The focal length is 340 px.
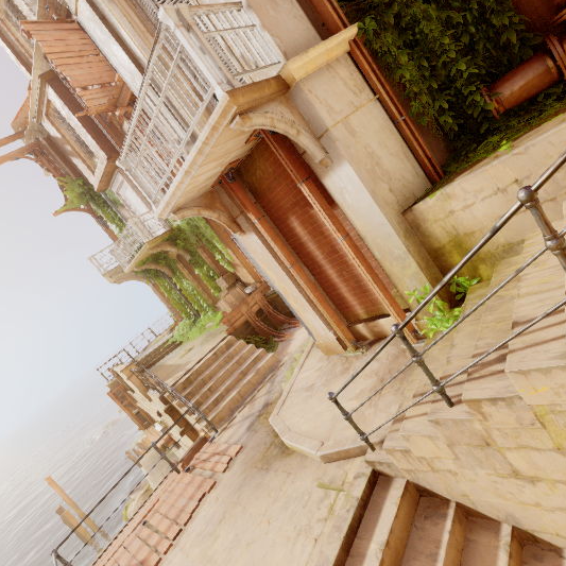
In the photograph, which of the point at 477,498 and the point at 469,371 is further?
the point at 477,498

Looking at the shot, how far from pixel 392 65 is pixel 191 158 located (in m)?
3.21

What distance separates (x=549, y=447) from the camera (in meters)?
2.63

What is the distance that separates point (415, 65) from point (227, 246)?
10.2m

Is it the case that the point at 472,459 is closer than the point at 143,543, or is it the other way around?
the point at 472,459

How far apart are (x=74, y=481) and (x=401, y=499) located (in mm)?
53848

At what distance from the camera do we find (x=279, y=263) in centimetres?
695

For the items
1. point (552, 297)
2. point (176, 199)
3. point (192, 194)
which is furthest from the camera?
point (192, 194)

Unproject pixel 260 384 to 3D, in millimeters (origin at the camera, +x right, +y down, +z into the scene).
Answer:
(-576, 2761, 9350)

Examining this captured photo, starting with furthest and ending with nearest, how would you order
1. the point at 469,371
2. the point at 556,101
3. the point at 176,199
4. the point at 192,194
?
the point at 192,194, the point at 176,199, the point at 556,101, the point at 469,371

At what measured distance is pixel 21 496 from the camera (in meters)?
59.3

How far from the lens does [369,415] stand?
4.99m

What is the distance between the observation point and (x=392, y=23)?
186 inches

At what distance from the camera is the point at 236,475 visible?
6.42 meters

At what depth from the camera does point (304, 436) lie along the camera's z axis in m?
5.59

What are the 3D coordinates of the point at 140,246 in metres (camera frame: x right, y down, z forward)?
(-7.44, -1.93, 18.40)

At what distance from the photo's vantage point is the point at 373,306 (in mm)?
6515

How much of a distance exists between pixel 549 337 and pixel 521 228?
6.93 feet

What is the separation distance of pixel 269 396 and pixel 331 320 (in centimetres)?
295

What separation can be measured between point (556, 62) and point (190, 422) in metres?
11.2

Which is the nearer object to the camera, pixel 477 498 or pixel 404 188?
pixel 477 498

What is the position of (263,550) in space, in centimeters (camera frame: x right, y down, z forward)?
(-23, 344, 446)

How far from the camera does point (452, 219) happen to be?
14.5 ft
